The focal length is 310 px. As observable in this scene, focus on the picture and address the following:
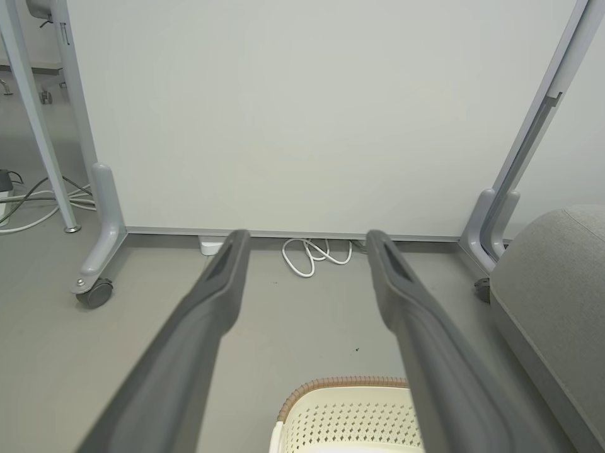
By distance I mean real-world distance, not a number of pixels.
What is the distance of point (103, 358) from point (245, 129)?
51.4 centimetres

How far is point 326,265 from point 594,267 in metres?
0.556

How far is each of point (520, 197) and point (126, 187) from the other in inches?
39.92

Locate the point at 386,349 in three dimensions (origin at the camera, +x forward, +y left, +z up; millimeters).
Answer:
(638, -176, -258)

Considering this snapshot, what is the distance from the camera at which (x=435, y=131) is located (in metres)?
0.687

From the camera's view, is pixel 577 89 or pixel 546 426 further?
pixel 577 89

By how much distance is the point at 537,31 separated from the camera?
577mm

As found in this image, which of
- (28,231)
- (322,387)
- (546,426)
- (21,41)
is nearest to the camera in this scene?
(322,387)

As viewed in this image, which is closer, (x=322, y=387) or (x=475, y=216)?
(x=322, y=387)

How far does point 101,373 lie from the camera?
546 mm

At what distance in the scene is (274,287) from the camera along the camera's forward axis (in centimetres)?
75.5

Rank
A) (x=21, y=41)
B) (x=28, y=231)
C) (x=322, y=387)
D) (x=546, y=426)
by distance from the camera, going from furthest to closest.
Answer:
(x=28, y=231) → (x=21, y=41) → (x=546, y=426) → (x=322, y=387)

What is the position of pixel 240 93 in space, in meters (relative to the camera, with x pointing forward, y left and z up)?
(0.612, 0.123, 0.267)

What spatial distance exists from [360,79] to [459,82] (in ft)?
0.722

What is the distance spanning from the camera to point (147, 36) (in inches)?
21.40

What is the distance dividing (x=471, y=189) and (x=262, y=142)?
553 millimetres

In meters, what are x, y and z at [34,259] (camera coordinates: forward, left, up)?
(0.752, 0.644, -0.080)

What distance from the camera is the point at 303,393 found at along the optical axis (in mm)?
397

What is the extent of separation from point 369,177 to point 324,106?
206mm

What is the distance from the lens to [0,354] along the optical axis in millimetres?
552

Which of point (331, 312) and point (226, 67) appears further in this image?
point (331, 312)

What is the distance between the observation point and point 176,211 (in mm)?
753

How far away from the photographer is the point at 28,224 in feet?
2.807
